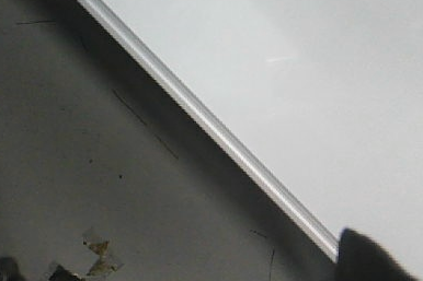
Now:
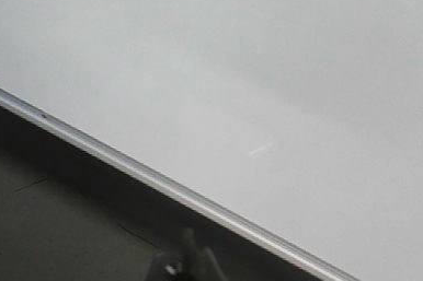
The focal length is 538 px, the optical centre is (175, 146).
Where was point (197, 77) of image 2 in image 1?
out of view
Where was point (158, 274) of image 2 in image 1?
on the gripper
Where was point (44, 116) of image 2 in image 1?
out of view
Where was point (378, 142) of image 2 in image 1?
out of view
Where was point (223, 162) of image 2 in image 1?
[254, 94]
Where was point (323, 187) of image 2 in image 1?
[351, 156]
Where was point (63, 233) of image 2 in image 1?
[55, 82]
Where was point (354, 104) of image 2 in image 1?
out of view
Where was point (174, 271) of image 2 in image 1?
on the gripper
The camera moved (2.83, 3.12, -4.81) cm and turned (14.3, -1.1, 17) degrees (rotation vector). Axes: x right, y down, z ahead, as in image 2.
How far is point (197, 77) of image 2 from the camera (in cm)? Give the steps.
In image 1: out of view, so can't triangulate
Depth ≈ 43.7 cm
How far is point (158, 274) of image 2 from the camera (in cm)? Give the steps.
In image 1: it moves with the camera, so can't triangulate
Depth ≈ 9.8 cm
